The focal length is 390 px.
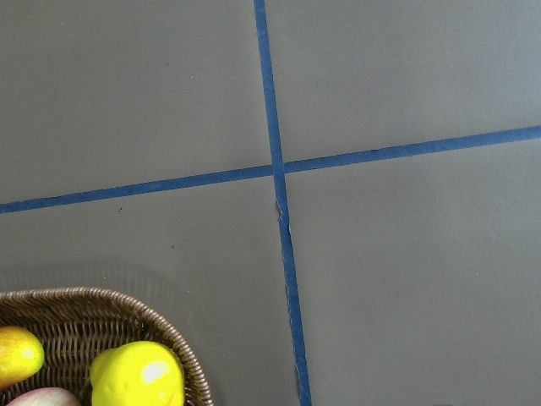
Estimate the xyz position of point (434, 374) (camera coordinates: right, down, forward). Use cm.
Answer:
(13.9, 14.7, 33.3)

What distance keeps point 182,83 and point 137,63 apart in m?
0.052

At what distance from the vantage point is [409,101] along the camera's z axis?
0.346 meters

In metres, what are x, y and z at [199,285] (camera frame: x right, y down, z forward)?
(-0.068, 0.079, 0.367)

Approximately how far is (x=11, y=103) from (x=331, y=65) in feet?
1.088

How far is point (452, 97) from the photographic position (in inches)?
13.43

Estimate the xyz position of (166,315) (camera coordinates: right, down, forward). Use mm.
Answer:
(-100, 108, 369)

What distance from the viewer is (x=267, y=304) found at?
0.357m

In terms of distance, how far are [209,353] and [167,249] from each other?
10.4 cm

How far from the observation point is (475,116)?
33.8 centimetres

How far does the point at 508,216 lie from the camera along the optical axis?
0.330 metres

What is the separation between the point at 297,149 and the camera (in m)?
0.359

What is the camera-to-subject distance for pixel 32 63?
0.406 metres

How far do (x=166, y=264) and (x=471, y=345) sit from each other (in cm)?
28.0

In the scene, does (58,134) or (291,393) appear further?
(58,134)

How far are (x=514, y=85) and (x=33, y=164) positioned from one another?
0.461m

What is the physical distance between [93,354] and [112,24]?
12.74 inches

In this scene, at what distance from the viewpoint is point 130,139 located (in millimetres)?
385

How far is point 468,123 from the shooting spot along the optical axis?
0.338 metres

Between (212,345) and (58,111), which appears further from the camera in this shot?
(58,111)

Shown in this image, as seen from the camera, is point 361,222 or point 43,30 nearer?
point 361,222
